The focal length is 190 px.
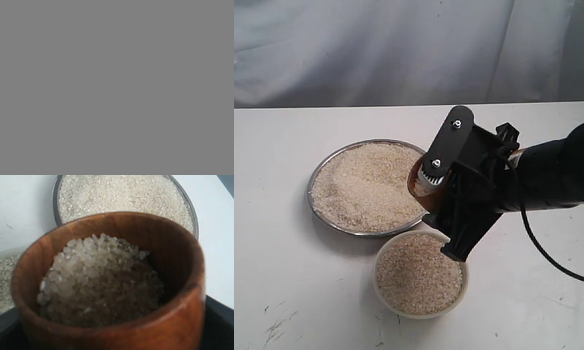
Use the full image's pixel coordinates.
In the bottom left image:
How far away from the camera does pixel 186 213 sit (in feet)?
1.035

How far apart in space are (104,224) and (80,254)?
22 mm

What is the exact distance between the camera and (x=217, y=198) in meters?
0.407

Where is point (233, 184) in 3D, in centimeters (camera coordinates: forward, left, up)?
(45.6, -28.5, 19.1)

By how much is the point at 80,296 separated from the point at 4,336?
0.033 metres

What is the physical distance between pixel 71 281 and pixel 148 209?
24.7 centimetres

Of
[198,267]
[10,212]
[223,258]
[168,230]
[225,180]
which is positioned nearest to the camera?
[198,267]

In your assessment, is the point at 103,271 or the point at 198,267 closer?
the point at 198,267

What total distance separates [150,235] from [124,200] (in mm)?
201

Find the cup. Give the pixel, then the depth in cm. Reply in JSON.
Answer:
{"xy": [176, 323], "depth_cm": 5.9}

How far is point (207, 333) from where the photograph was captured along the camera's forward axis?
8.2 cm

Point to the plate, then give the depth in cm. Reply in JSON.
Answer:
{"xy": [54, 202], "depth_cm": 23.9}

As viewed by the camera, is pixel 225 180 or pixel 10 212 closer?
pixel 10 212

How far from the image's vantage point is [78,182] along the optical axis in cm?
25.7

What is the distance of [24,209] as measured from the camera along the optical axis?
25.7 centimetres

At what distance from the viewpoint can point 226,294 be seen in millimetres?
330

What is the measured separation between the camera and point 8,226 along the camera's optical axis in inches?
9.60

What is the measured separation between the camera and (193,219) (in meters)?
0.314

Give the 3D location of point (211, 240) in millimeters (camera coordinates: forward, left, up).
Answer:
(360, -180, 41)
